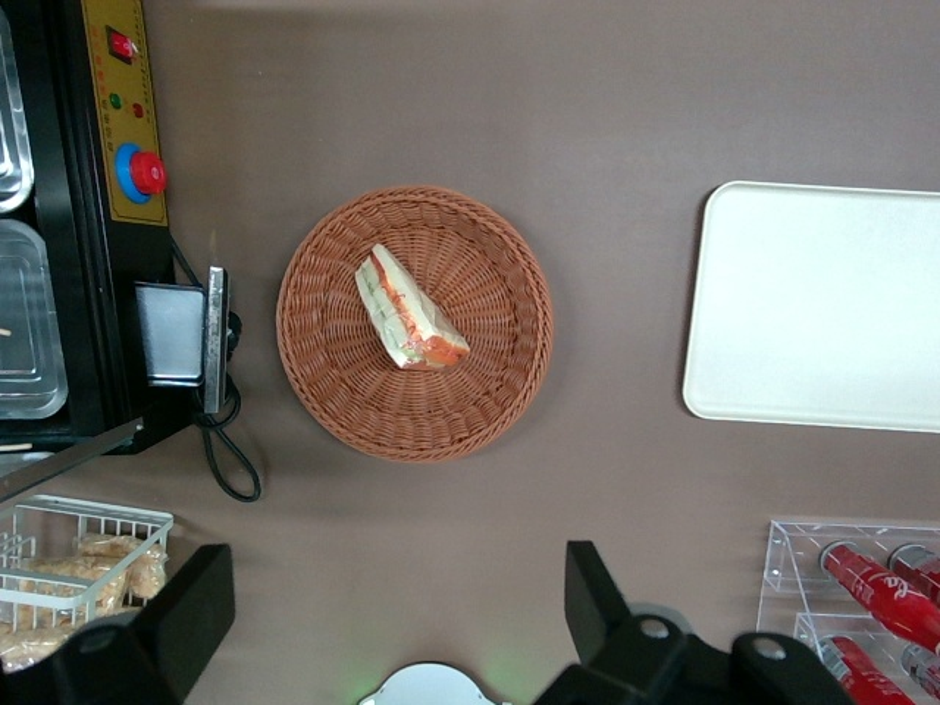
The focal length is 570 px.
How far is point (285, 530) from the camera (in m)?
0.706
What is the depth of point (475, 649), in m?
0.728
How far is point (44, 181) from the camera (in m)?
0.512
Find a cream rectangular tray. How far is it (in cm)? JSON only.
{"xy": [815, 309], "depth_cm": 64.0}
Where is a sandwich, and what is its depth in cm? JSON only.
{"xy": [409, 309], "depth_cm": 54.3}
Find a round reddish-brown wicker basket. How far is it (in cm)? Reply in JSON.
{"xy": [500, 398], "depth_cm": 63.4}
